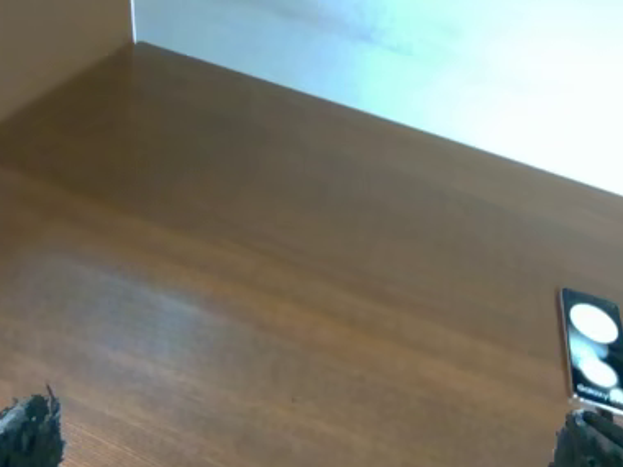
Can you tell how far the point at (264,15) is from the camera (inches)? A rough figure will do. 34
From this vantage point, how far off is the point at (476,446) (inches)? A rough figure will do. 18
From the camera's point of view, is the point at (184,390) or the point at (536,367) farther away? point at (536,367)
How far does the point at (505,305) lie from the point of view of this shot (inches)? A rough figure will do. 24
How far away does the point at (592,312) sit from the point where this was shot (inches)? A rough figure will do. 25
